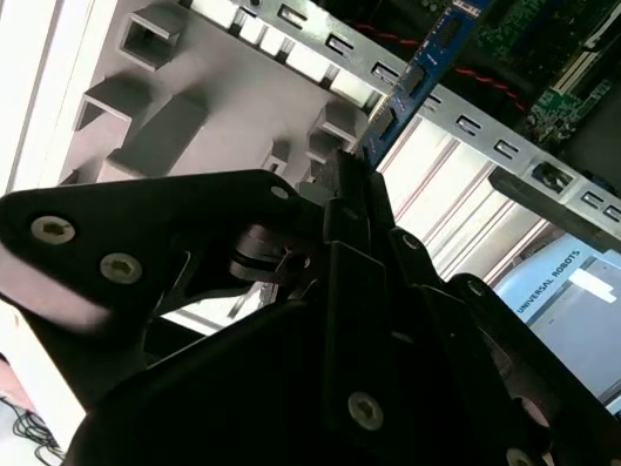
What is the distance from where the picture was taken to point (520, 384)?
10.2 centimetres

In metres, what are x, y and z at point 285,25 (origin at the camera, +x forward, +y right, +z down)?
(0.182, -0.010, -0.083)

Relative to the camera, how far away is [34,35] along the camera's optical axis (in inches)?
13.72

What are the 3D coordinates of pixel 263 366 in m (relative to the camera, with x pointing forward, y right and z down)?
(0.073, -0.007, 0.021)

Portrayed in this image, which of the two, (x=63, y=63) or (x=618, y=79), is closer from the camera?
(x=618, y=79)

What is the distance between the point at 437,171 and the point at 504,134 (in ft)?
0.644

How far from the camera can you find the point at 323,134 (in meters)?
0.367

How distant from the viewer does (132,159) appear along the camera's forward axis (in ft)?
0.843

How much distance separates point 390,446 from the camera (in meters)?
0.064

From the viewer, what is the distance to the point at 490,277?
45.6cm

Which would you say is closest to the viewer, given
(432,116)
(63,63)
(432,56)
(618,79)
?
(432,56)

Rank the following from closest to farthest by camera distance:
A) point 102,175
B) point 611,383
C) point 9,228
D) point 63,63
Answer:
point 9,228, point 102,175, point 63,63, point 611,383

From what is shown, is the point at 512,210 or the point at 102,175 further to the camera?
the point at 512,210

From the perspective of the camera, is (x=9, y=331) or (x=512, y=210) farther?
(x=512, y=210)

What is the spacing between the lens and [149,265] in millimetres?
77

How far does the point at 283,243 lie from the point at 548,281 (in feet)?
1.244

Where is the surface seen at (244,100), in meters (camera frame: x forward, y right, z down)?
(0.366, -0.052, -0.105)

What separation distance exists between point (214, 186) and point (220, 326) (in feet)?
1.391

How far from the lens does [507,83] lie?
0.204 meters

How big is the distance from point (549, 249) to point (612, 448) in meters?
0.351

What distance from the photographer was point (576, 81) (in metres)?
0.335

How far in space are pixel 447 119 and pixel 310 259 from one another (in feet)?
0.400

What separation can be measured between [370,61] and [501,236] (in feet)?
0.969
